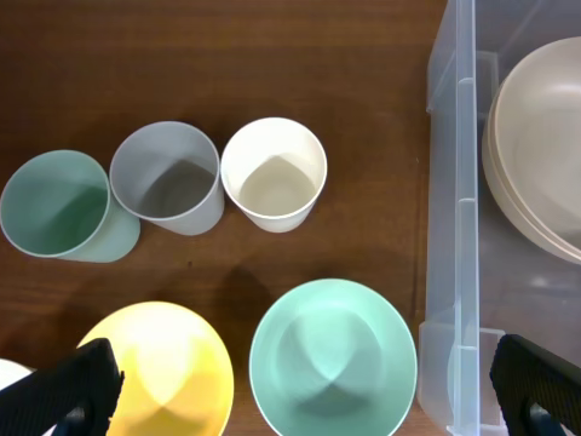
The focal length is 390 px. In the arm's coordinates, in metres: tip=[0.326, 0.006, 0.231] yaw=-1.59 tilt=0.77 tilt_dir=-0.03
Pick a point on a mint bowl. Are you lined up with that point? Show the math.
Mint bowl: at (333, 356)
Spot straight below the gripper: (304, 351)
Error right in the picture ≈ 0.024 m
Error up in the picture ≈ -0.005 m
Picture right, in the arm's axes = (cos(yaw), sin(yaw)) = (cos(-1.59), sin(-1.59)) = (-0.019, -1.000)
Picture up, in the arm's axes = (-sin(yaw), cos(yaw)) = (1.000, -0.019)
Move = error right × picture right + error up × picture up = 0.024 × (-0.019, -1.000) + (-0.005) × (1.000, -0.019) = (-0.005, -0.024) m
New position = tip + move = (0.326, 0.006) + (-0.005, -0.024) = (0.321, -0.018) m
Distance to move = √((-0.005)² + (-0.024)²) = 0.025 m
Lined up (within 0.02 m)? 0.025 ≥ 0.02, so no
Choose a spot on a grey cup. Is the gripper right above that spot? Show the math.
Grey cup: at (170, 176)
Spot straight below the gripper: (304, 351)
Error right in the picture ≈ -0.120 m
Error up in the picture ≈ 0.145 m
Picture right, in the arm's axes = (cos(yaw), sin(yaw)) = (cos(-1.59), sin(-1.59)) = (-0.019, -1.000)
Picture up, in the arm's axes = (-sin(yaw), cos(yaw)) = (1.000, -0.019)
Move = error right × picture right + error up × picture up = -0.120 × (-0.019, -1.000) + 0.145 × (1.000, -0.019) = (0.147, 0.117) m
New position = tip + move = (0.326, 0.006) + (0.147, 0.117) = (0.473, 0.123) m
Distance to move = √(0.147² + 0.117²) = 0.188 m
Lined up (within 0.02 m)? 0.188 ≥ 0.02, so no
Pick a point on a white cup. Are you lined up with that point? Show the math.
White cup: at (272, 173)
Spot straight below the gripper: (304, 351)
Error right in the picture ≈ -0.030 m
Error up in the picture ≈ 0.152 m
Picture right, in the arm's axes = (cos(yaw), sin(yaw)) = (cos(-1.59), sin(-1.59)) = (-0.019, -1.000)
Picture up, in the arm's axes = (-sin(yaw), cos(yaw)) = (1.000, -0.019)
Move = error right × picture right + error up × picture up = -0.030 × (-0.019, -1.000) + 0.152 × (1.000, -0.019) = (0.153, 0.027) m
New position = tip + move = (0.326, 0.006) + (0.153, 0.027) = (0.479, 0.033) m
Distance to move = √(0.153² + 0.027²) = 0.155 m
Lined up (within 0.02 m)? 0.155 ≥ 0.02, so no
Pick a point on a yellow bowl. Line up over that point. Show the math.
Yellow bowl: at (157, 371)
Spot straight below the gripper: (304, 351)
Error right in the picture ≈ -0.119 m
Error up in the picture ≈ -0.016 m
Picture right, in the arm's axes = (cos(yaw), sin(yaw)) = (cos(-1.59), sin(-1.59)) = (-0.019, -1.000)
Picture up, in the arm's axes = (-sin(yaw), cos(yaw)) = (1.000, -0.019)
Move = error right × picture right + error up × picture up = -0.119 × (-0.019, -1.000) + (-0.016) × (1.000, -0.019) = (-0.014, 0.119) m
New position = tip + move = (0.326, 0.006) + (-0.014, 0.119) = (0.312, 0.125) m
Distance to move = √((-0.014)² + 0.119²) = 0.120 m
Lined up already (within 0.02 m)? 0.120 ≥ 0.02, so no
